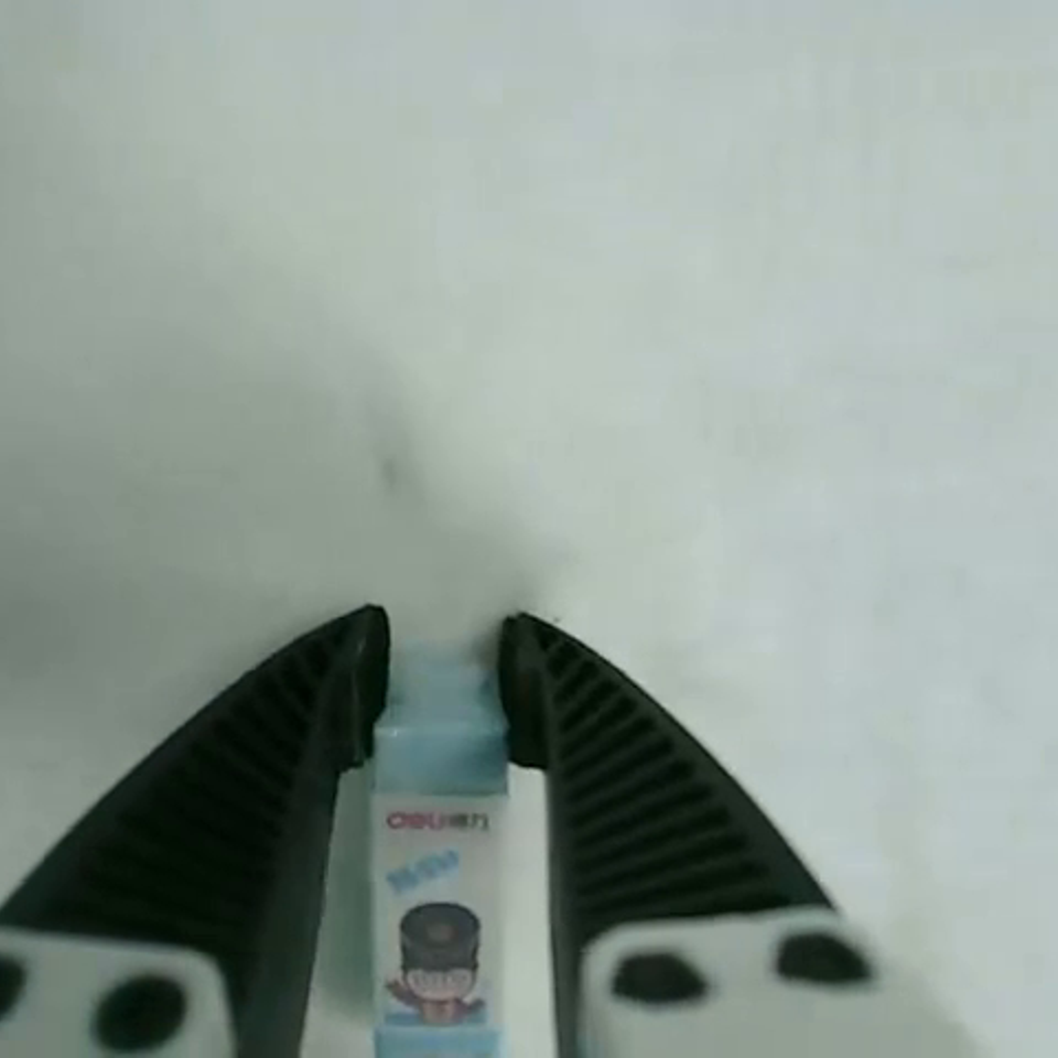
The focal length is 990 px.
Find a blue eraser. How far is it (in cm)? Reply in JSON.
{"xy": [439, 862], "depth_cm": 13.7}
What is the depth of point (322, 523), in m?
0.17
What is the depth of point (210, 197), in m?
0.15
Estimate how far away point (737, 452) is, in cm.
16.8
